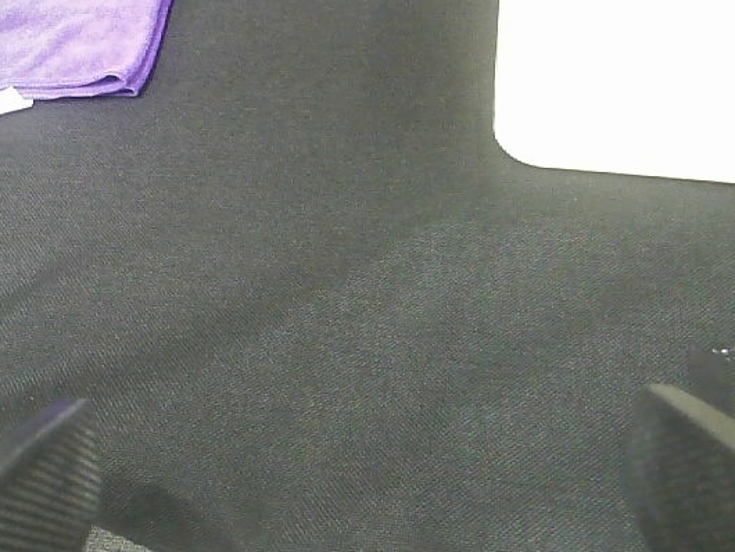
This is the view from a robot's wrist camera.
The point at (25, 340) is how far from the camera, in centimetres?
37.8 cm
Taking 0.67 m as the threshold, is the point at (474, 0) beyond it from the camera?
no
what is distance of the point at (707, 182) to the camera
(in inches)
16.8 in
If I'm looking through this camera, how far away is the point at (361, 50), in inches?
19.9 in
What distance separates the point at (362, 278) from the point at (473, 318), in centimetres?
6.7 cm
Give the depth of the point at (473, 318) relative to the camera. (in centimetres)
38.0 cm
